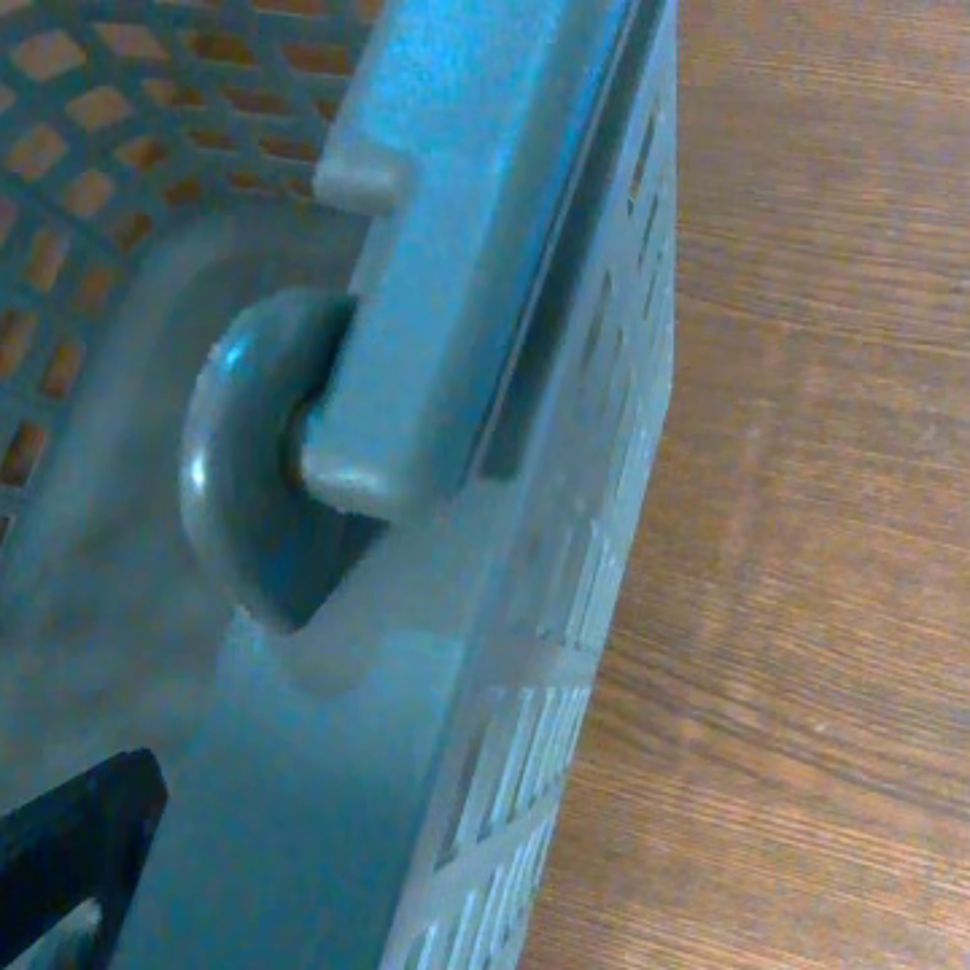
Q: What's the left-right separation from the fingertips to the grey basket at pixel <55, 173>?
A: Roughly 8.1 in to the left.
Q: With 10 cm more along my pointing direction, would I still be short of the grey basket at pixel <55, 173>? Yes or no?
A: Yes
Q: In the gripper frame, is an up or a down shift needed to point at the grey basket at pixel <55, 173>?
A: Move the gripper up.
